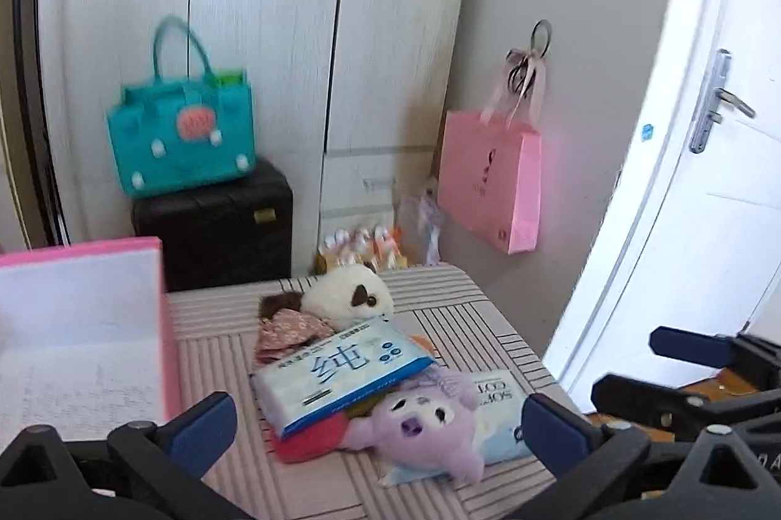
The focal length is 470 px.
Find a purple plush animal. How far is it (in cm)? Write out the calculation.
Pixel: (426, 429)
Edge pixels: (341, 443), (475, 431)
Apparent size = sqrt((475 - 341)**2 + (443 - 431)**2) = 135 px
Physical size ~ 9.5 cm
Depth = focal length * physical size / apparent size = 470 * 9.5 / 135 = 33.1 cm
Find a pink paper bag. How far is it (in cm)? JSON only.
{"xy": [491, 154], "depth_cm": 98.5}
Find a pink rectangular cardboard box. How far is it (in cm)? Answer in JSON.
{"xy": [58, 336], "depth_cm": 35.9}
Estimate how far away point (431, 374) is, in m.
0.35
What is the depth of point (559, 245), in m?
0.91
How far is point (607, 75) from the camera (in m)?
0.71
